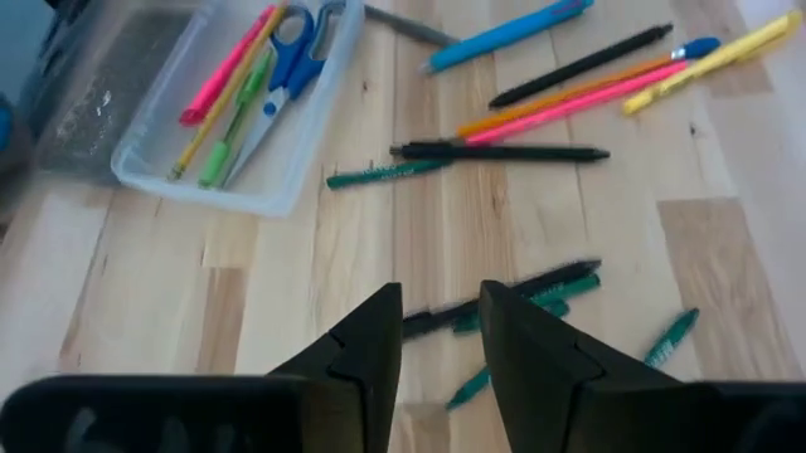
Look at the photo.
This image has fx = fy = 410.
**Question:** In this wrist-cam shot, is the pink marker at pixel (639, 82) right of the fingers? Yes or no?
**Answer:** yes

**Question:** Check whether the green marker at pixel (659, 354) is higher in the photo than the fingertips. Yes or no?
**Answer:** no

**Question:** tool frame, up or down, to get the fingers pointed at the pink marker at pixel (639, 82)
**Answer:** up

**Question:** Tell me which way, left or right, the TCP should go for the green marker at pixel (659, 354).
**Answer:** right

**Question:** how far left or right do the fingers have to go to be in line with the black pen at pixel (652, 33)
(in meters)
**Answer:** right: 0.167 meters

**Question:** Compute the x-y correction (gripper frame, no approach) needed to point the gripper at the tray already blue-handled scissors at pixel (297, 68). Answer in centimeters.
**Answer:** left: 9.7 centimeters / up: 6.6 centimeters

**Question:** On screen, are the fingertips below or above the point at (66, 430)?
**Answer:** above

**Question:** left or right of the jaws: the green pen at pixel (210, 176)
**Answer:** left

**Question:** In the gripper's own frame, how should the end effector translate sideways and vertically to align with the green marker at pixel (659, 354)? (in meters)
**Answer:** right: 0.122 meters / down: 0.078 meters

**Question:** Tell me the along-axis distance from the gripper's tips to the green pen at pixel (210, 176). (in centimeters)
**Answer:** 19.1 centimeters

